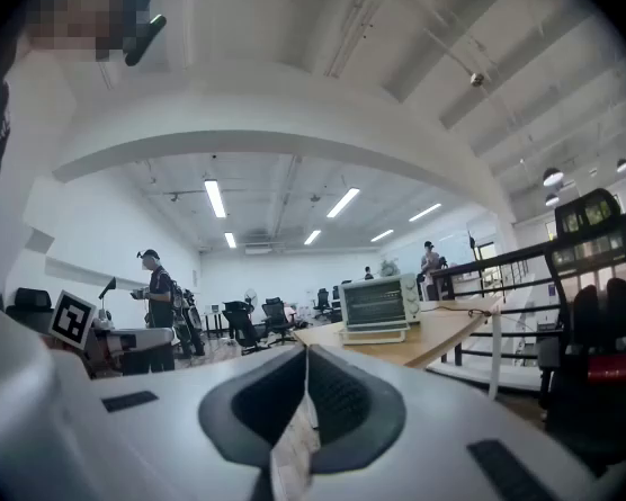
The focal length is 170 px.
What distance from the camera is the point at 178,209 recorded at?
356.2 cm

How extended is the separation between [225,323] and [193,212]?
3323 mm

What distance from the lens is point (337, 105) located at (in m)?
1.508

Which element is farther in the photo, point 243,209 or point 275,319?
point 243,209

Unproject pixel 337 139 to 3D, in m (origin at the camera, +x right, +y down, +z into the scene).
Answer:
(0.208, -0.961, 1.324)

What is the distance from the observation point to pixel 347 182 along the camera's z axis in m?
4.231

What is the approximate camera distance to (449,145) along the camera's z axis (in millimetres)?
2458

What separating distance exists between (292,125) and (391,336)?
5.159ft

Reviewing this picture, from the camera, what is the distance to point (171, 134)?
34.94 inches

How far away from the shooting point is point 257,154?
281.2 centimetres

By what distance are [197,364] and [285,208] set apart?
4327 millimetres

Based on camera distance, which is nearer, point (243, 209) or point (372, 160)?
point (372, 160)

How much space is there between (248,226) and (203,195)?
1.969 m

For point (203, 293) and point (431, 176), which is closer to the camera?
point (431, 176)

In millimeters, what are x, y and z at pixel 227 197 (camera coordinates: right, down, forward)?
(-2022, -1285, 3748)

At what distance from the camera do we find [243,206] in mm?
4232

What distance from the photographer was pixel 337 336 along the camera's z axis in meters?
0.818
